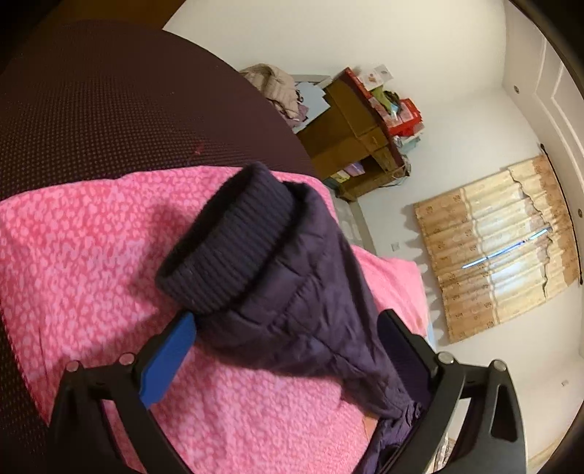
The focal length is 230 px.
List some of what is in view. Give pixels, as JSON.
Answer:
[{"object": "dark dotted cover", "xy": [109, 109]}, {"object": "ribbed knit cuff", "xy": [226, 240]}, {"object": "pink fleece blanket", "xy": [91, 255]}]

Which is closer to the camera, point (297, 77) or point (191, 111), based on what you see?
point (191, 111)

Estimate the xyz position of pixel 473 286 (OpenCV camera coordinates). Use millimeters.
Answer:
(1726, 344, 1477)

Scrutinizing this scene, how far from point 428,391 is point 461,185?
230.3cm

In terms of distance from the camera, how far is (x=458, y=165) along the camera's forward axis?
155.6 cm

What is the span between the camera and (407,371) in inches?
3.13

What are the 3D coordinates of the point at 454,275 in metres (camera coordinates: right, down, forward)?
(1.551, 0.248, 1.603)

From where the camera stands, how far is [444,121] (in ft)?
5.166

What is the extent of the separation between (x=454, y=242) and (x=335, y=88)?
164.0 cm

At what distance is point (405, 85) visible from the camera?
1253 millimetres

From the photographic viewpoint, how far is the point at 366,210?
2.192 m

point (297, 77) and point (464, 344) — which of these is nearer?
point (297, 77)

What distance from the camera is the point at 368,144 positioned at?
1.269 meters

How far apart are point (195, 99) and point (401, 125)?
76.77 inches

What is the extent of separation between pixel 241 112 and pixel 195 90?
6.0 cm

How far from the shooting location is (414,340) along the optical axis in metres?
0.081

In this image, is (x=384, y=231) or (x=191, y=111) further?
(x=384, y=231)

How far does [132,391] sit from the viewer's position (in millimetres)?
46
